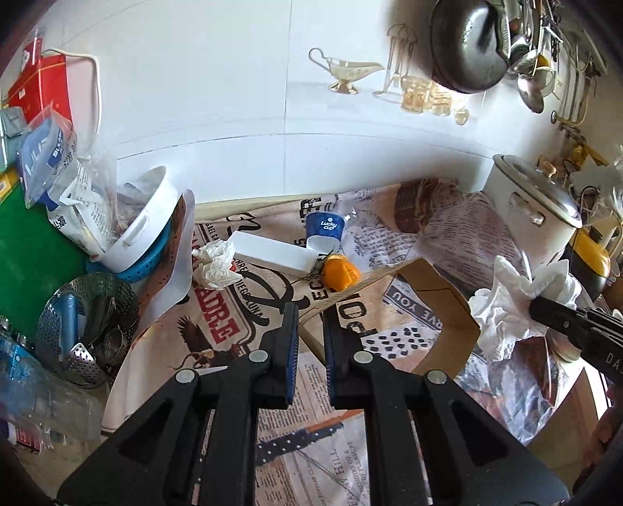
- Let me know the depth of the point at (303, 430).
- 0.205 meters
- how far away is the point at (353, 303) from the camera in this shot
- 0.334 meters
- Verify: the point at (403, 86) has smaller depth from the camera than the point at (205, 353).
- No
- Between the point at (484, 400) and the point at (487, 155), which is further from where the shot was taken?
- The point at (487, 155)
- Estimate the distance that separates the point at (487, 155) and the point at (303, 430).
- 0.682 meters
- I'm wondering how far the point at (344, 156) is from the point at (484, 400).
- 0.461 meters
- Under 0.17 meters from the camera, the point at (344, 156)?
- No
